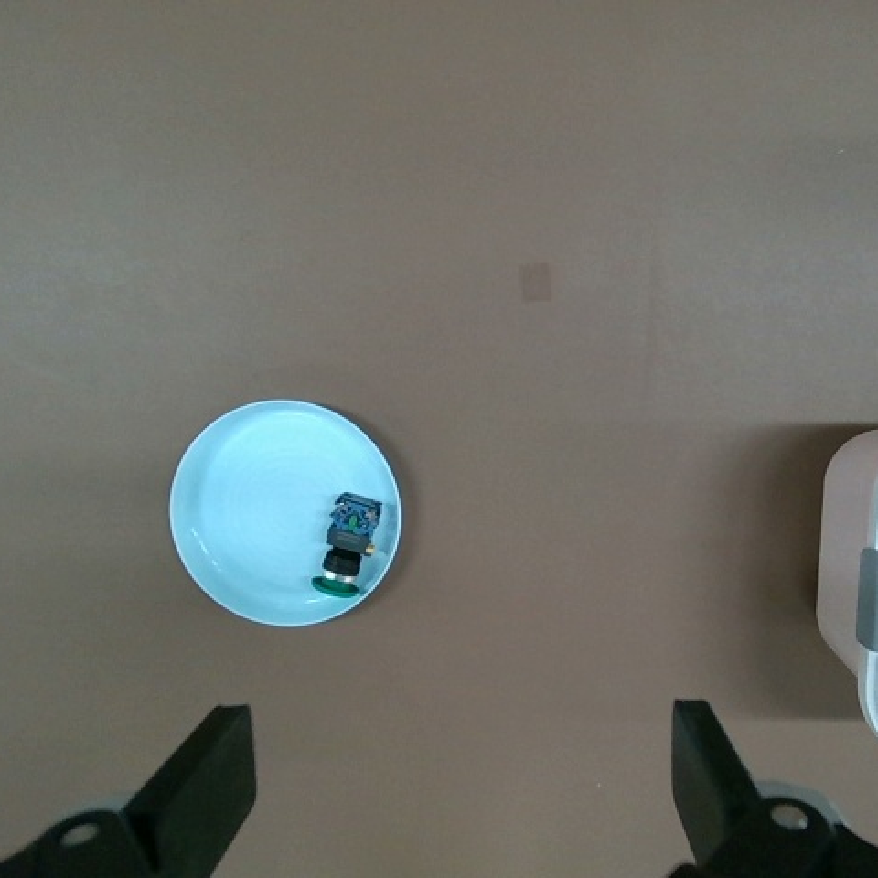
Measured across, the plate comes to 0.184 m.
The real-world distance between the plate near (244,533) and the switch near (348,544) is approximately 0.094 m.
